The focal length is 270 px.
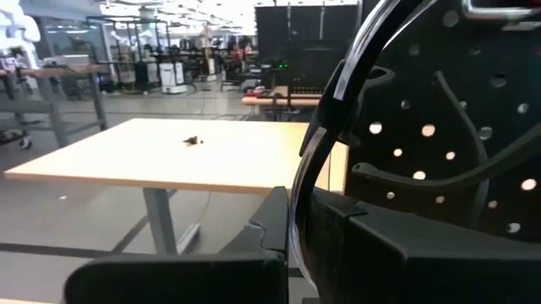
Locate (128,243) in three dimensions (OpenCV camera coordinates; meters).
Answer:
(-0.912, 0.562, 1.713)

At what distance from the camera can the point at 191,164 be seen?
3.131 ft

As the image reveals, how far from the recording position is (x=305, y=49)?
83.99 inches

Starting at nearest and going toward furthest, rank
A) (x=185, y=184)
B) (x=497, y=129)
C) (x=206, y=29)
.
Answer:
(x=497, y=129), (x=185, y=184), (x=206, y=29)

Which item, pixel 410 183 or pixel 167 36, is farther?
pixel 167 36

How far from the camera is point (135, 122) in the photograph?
1.518 m

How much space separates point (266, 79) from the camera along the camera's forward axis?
2320 mm

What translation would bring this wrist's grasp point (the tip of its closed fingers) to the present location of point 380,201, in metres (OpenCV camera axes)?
(0.049, 0.007, 0.040)

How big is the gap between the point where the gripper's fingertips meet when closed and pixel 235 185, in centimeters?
70.6

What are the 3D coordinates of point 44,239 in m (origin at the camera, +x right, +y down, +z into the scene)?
(-1.471, 0.547, 1.744)

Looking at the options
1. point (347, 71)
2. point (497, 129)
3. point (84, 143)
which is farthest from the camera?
point (84, 143)

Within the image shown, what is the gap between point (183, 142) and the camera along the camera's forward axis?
1.175m

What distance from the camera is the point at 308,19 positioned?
2.141m

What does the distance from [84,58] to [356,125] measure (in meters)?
3.652

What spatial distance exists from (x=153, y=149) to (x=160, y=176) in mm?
281

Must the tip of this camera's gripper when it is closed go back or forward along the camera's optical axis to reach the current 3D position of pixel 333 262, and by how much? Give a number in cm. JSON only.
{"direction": "back", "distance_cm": 4.4}

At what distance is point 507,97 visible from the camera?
0.408ft

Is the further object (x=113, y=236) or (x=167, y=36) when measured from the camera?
(x=167, y=36)

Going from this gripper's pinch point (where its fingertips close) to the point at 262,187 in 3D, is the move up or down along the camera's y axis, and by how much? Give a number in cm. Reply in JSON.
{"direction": "down", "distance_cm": 7.7}

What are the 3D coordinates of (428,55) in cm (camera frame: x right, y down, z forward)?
(7.1, -4.6, 12.5)

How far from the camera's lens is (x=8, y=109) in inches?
102.24

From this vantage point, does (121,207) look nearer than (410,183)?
No

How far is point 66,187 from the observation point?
2.392 m

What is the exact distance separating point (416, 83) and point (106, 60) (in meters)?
5.336

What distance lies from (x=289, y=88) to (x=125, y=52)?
140.26 inches

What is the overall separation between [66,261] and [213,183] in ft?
4.532

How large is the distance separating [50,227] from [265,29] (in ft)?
7.003
